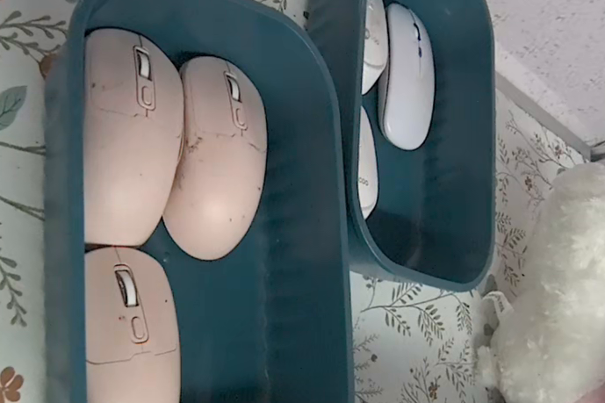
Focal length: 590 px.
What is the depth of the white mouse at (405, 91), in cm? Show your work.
True span ≈ 10.9 cm
Opposite edges: (401, 148), (413, 13)
Span in pixels = √((413 - 401)² + (148 - 13)²) = 136 px
Distance from the camera = focal length × true span / span in pixels = 590 × 10.9 / 136 = 47.3 cm
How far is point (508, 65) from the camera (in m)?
0.646
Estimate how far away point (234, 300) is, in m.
0.368
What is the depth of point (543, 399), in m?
0.489
